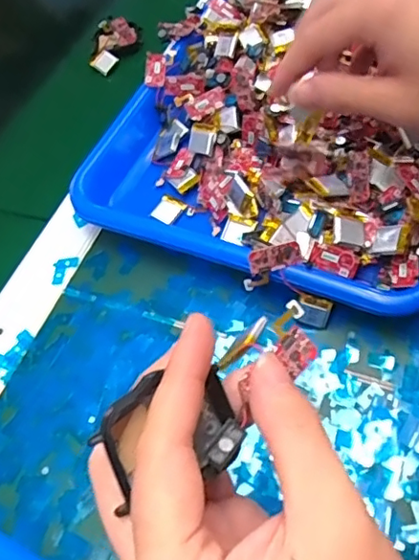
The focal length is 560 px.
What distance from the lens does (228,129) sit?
38.7 centimetres

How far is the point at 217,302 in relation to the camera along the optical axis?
0.36 meters

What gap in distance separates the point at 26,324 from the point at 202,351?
215 mm

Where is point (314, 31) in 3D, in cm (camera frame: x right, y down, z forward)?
(5.3, -12.6, 26.4)

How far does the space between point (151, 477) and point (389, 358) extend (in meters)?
0.18

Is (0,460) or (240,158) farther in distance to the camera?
(240,158)

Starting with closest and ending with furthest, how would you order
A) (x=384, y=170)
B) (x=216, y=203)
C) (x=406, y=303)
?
(x=406, y=303) < (x=384, y=170) < (x=216, y=203)

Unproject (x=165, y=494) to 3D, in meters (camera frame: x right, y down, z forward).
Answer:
(-0.012, 0.059, 0.171)

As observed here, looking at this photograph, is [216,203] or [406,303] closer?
[406,303]

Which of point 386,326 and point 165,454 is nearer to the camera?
point 165,454

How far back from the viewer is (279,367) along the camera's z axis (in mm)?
207

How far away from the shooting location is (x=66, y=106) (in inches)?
19.62

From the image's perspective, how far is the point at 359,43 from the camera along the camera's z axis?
25.8 cm

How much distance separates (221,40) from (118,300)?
206 mm

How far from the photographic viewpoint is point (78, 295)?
1.243 feet

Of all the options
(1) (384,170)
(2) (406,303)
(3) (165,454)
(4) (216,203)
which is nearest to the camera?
(3) (165,454)

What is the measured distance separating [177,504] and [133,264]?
22.6 centimetres

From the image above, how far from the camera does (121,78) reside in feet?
1.63

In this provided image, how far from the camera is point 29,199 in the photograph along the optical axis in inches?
20.28

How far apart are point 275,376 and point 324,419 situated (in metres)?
0.12

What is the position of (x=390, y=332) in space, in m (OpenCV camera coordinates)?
(0.104, 0.030, 0.320)

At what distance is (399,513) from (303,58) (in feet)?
0.75

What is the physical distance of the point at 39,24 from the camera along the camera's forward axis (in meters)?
1.12
